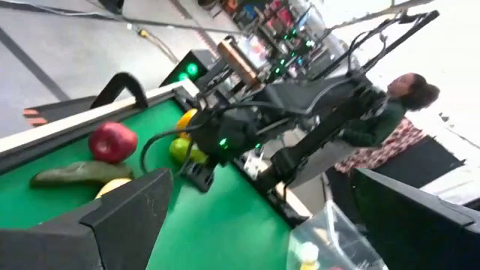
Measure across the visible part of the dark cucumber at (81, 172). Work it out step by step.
True size ~ 2.9 cm
Edge pixels: (81, 161), (82, 182)
Size in the image = sqrt((82 - 81)**2 + (182 - 161)**2) = 21 px
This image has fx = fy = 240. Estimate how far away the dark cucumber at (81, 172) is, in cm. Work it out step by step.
Depth = focal length * true size / size in the image = 240 * 2.9 / 21 = 33.1 cm
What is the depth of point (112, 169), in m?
0.369
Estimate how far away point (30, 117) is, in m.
1.235
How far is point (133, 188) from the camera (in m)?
0.081
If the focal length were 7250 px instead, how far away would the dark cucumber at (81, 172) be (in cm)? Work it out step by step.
Depth = focal length * true size / size in the image = 7250 * 2.9 / 21 = 1001.2 cm
